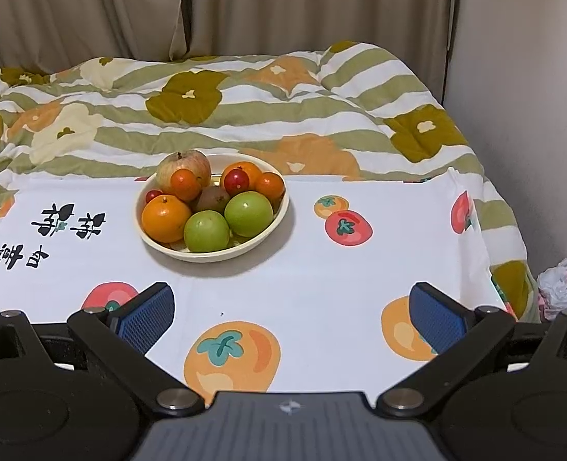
the point at (234, 127) depth estimate: 38.8 in.
the point at (516, 242) observed depth: 25.3 in.
the point at (81, 140) depth (from camera): 37.9 in.
distant one of the point at (500, 300), the point at (126, 397): The point at (500, 300).
the point at (432, 35) camera distance: 51.0 in.
the point at (318, 64) depth estimate: 51.4 in.
Euclidean the point at (432, 35)–the point at (81, 140): 52.0 in.
point-to-point distance the point at (500, 300)–the point at (318, 64): 47.0 in.
